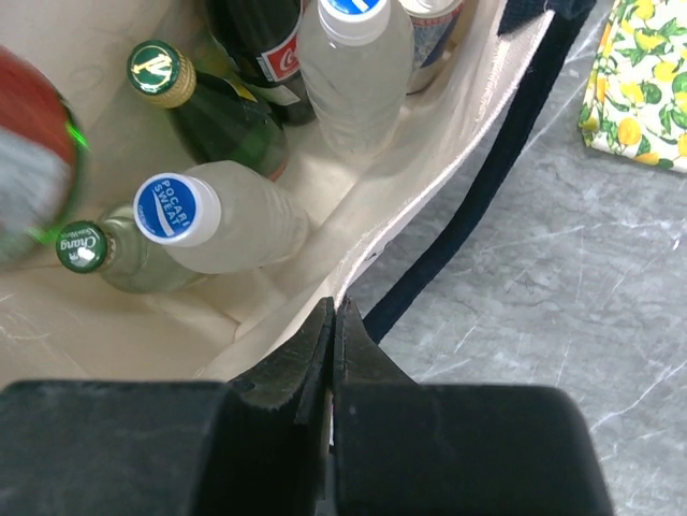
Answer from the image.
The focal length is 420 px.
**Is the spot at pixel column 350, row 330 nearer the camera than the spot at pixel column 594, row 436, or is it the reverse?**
spot at pixel column 350, row 330

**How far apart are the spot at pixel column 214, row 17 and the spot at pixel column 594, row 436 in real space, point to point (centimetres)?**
43.7

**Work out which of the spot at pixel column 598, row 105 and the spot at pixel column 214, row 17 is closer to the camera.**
spot at pixel column 214, row 17

